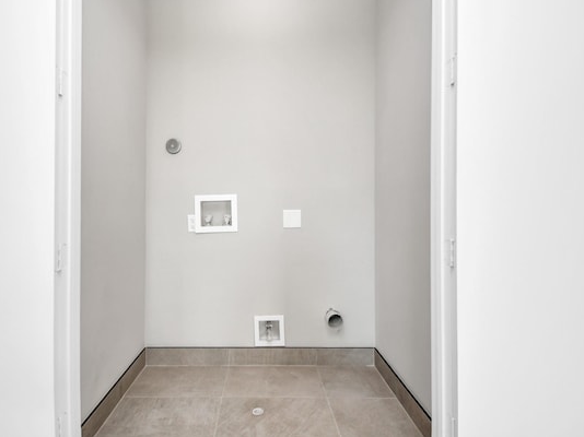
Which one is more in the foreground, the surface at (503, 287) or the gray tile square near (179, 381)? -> surface at (503, 287)
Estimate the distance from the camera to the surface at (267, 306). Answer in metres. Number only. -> 2.98
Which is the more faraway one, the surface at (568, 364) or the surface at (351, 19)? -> surface at (351, 19)
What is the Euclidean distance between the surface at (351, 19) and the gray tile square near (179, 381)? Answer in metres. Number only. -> 2.67
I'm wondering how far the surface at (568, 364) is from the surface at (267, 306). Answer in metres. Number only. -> 1.92
